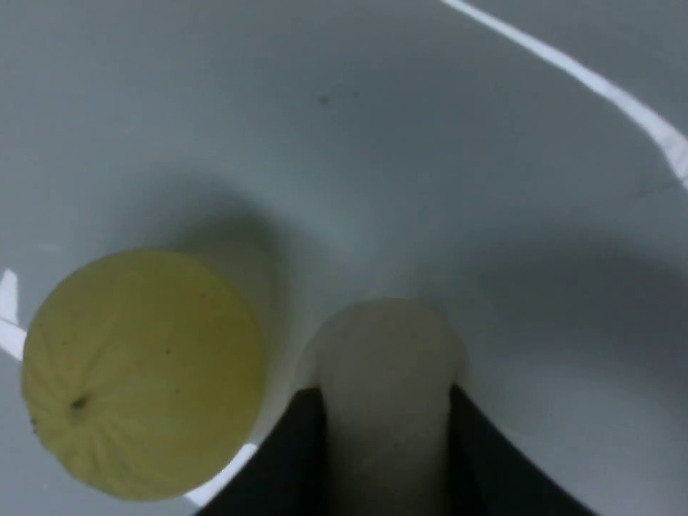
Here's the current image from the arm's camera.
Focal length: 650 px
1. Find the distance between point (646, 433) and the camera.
Somewhere near 0.133 metres.
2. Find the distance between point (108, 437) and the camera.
Somewhere near 0.132 metres.
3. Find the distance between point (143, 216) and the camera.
Somewhere near 0.171 metres.
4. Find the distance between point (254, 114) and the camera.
Somewhere near 0.160 metres.
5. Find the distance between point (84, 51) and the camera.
Somewhere near 0.175 metres.
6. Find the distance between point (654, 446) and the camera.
Somewhere near 0.132 metres.
